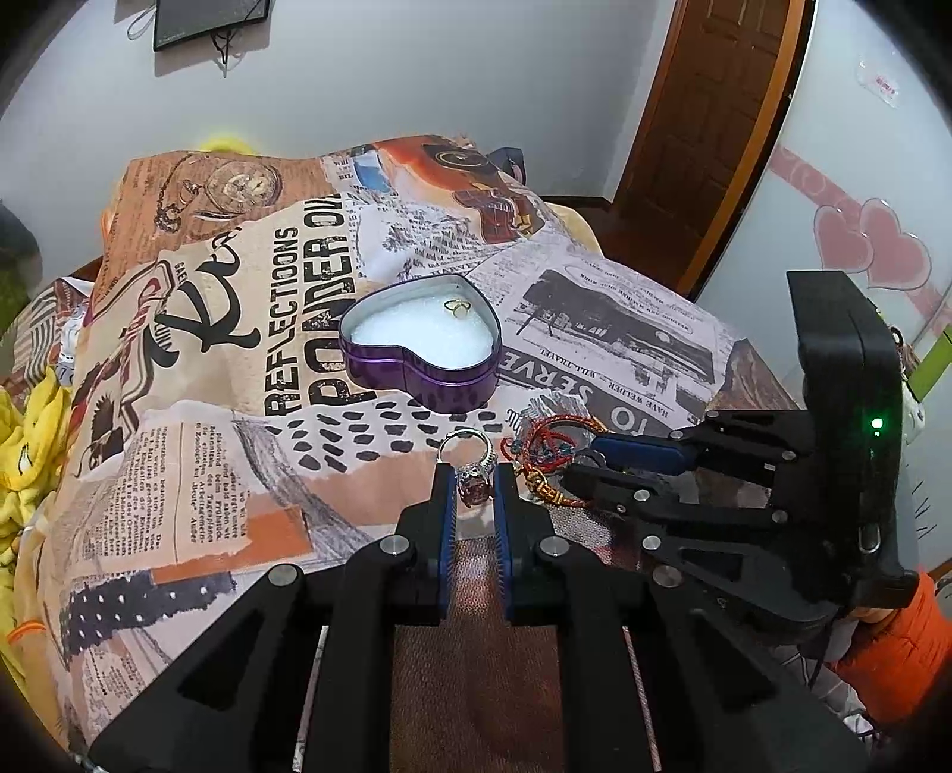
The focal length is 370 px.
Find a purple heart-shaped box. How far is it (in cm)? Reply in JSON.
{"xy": [447, 390], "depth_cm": 20.0}
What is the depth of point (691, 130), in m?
1.298
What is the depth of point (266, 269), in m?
0.265
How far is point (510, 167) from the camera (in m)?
1.291
